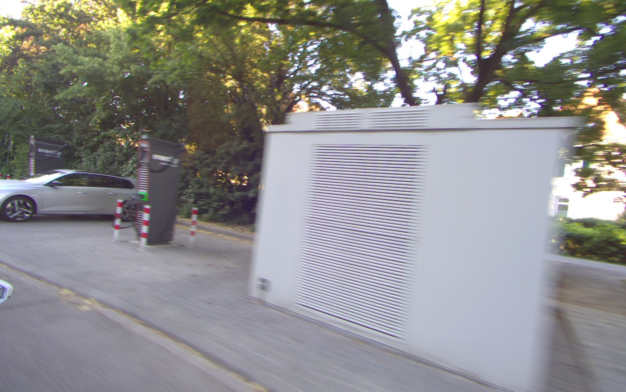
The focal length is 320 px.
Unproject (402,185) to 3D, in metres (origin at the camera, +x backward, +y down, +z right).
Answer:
(-3.40, -0.19, 0.93)

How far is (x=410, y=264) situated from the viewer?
3.32 meters

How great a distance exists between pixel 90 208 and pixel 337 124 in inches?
358

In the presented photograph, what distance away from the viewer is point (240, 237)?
31.5 ft

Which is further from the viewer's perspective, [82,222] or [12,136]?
[12,136]

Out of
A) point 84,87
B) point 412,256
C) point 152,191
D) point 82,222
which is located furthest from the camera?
point 84,87

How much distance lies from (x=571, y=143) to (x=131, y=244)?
26.1 ft

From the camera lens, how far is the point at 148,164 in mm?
6985

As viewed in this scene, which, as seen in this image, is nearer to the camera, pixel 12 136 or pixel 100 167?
pixel 100 167

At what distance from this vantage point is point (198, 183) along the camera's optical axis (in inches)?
494

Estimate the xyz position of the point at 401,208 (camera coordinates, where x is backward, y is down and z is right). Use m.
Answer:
(-3.40, 0.04, 0.92)

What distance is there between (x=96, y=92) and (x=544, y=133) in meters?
14.1

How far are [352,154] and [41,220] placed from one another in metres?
9.93

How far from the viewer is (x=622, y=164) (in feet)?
34.2

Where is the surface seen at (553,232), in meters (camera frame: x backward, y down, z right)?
(-2.72, 0.22, 2.02)

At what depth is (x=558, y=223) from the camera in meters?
2.70

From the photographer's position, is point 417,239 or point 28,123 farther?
point 28,123

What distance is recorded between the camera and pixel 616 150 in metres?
10.3

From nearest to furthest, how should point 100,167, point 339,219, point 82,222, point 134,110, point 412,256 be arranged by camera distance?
point 412,256 < point 339,219 < point 82,222 < point 134,110 < point 100,167

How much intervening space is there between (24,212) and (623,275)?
61.4 ft

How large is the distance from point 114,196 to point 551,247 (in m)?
11.2

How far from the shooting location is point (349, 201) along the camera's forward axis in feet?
12.3

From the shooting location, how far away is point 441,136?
10.6ft
